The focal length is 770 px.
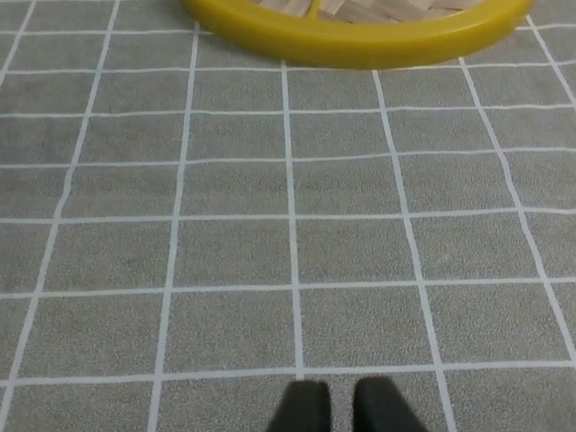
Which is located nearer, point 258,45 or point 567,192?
point 567,192

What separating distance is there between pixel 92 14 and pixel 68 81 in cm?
7.2

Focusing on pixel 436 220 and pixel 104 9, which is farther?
pixel 104 9

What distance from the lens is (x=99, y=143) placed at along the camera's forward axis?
1.196 ft

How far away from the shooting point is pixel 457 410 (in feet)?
0.820

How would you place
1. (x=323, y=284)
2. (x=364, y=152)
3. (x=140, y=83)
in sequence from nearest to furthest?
(x=323, y=284), (x=364, y=152), (x=140, y=83)

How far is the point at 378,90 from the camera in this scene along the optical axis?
0.395 m

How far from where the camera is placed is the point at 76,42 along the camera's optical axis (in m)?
0.435

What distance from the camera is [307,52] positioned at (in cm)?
41.0

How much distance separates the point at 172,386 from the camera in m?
0.260

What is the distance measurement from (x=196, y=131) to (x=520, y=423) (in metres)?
0.202

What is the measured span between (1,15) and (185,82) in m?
0.134

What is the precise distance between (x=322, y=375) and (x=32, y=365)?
99 mm

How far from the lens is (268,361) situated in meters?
0.266

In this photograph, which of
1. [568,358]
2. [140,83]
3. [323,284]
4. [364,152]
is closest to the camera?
[568,358]

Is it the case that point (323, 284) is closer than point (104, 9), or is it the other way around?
point (323, 284)

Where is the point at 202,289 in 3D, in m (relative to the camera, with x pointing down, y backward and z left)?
(0.028, -0.293, 0.032)

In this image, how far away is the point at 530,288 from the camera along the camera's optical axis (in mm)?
290

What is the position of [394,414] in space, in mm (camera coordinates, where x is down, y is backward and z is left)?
(26, -100, -14)

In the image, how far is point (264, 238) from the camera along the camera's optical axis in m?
0.314

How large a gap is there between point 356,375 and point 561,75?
0.729 feet

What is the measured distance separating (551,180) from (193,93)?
179mm

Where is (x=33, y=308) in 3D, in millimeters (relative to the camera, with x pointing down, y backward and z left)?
(34, -287, 93)
